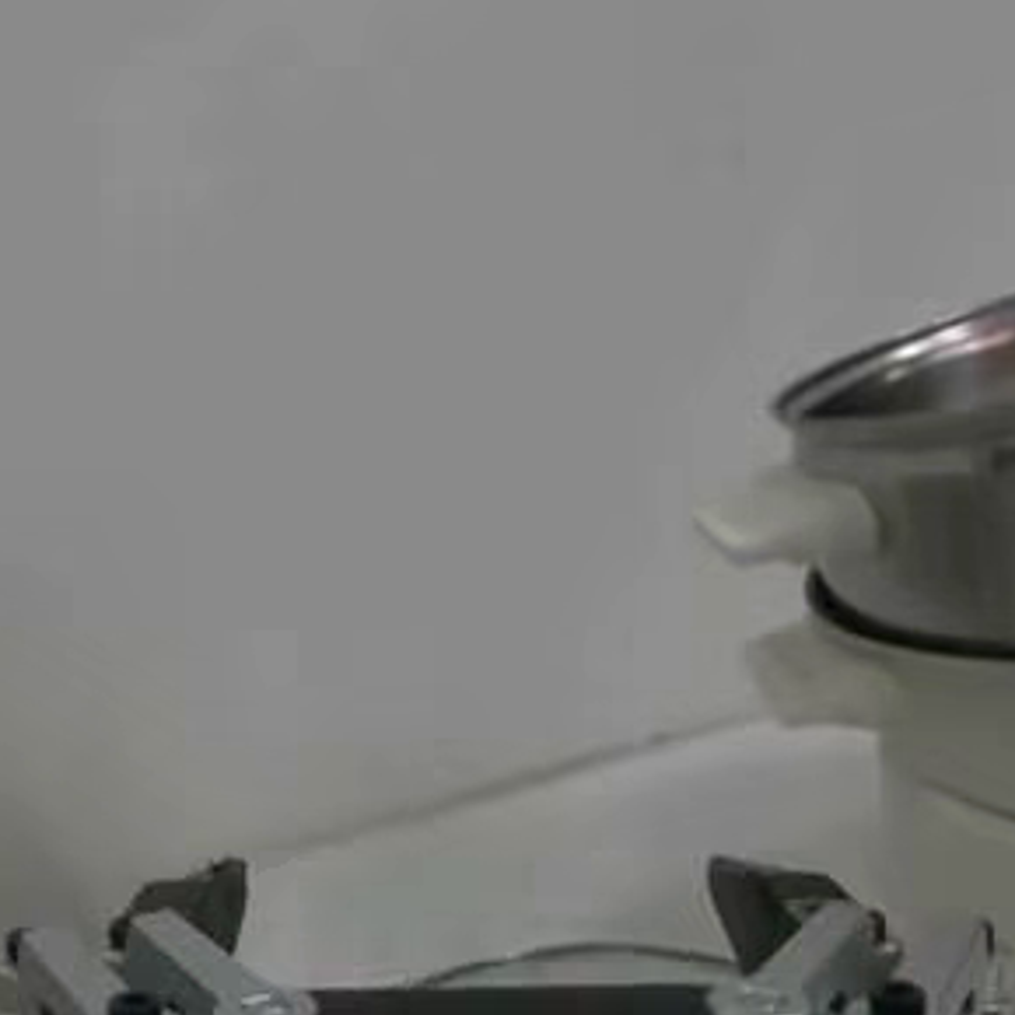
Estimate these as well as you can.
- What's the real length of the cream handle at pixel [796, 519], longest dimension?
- 2.3 inches
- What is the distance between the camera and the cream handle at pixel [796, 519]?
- 14.3 inches
